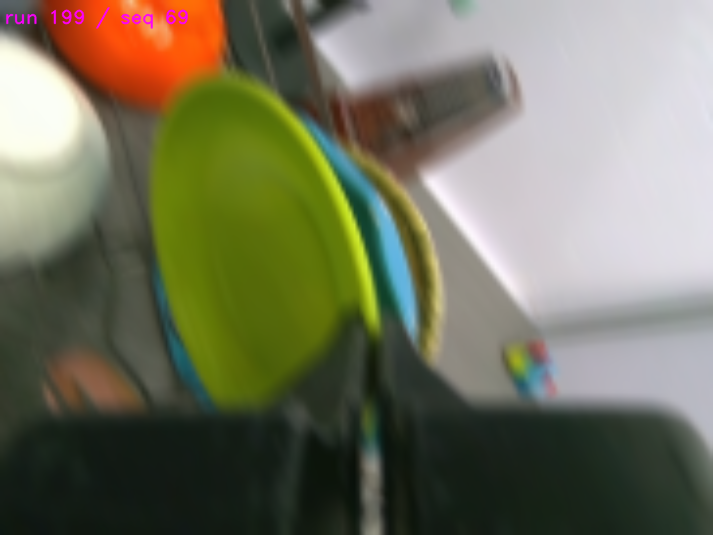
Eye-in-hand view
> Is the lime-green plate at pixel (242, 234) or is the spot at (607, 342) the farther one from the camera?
spot at (607, 342)
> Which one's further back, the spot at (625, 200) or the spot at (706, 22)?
spot at (625, 200)
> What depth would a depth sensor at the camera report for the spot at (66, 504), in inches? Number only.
1.2
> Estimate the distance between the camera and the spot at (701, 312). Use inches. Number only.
29.0
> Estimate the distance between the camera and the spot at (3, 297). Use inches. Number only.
10.2
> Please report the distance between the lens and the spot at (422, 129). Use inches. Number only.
15.7
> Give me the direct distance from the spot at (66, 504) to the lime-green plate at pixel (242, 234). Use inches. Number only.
7.2
